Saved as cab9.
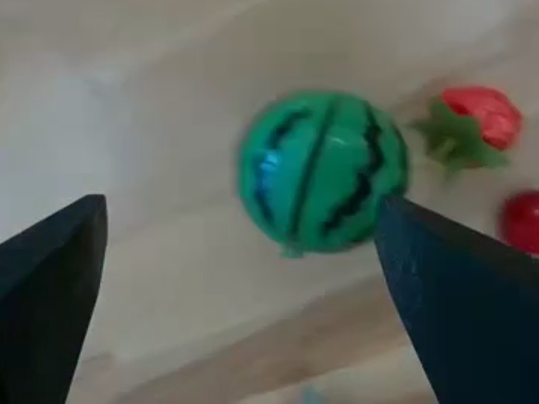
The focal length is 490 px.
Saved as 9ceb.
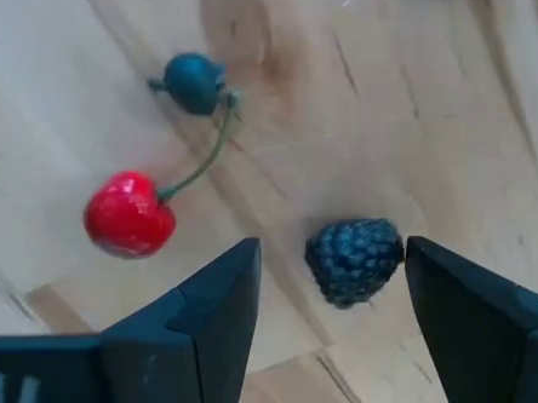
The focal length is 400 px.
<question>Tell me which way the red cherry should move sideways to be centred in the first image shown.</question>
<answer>left</answer>
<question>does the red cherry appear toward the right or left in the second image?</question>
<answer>left</answer>
